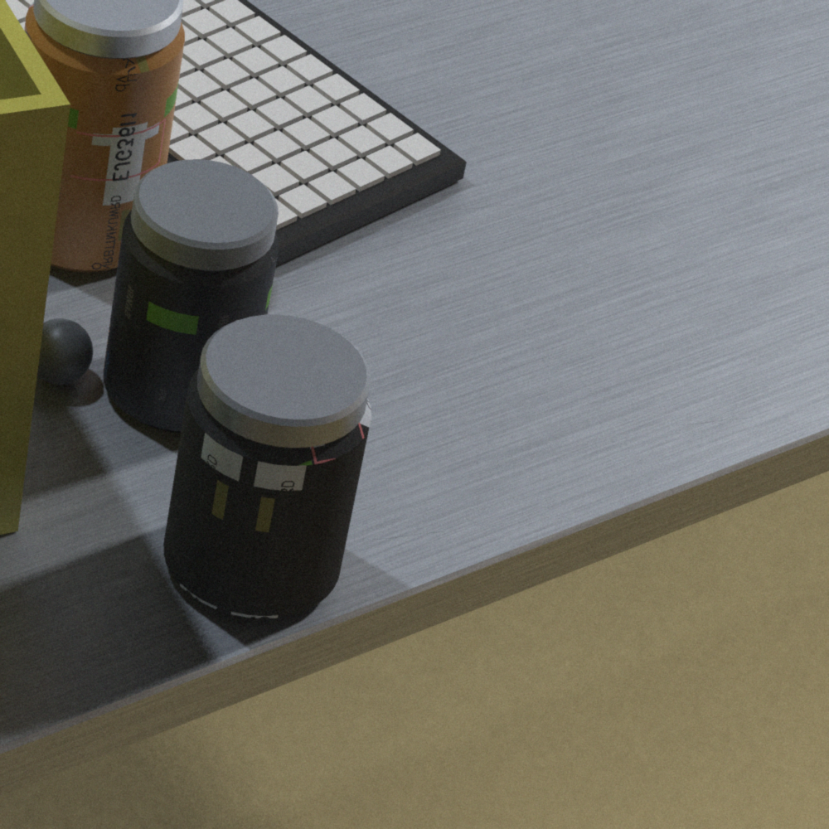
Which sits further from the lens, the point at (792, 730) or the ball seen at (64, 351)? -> The point at (792, 730)
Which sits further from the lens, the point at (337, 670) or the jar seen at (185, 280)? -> The point at (337, 670)
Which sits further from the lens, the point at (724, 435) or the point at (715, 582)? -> The point at (715, 582)
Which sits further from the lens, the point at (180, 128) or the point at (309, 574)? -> The point at (180, 128)
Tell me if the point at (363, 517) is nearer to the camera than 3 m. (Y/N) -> Y
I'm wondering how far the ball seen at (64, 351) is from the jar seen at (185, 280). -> Approximately 0.08 m
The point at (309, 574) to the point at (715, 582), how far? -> Approximately 1.27 m
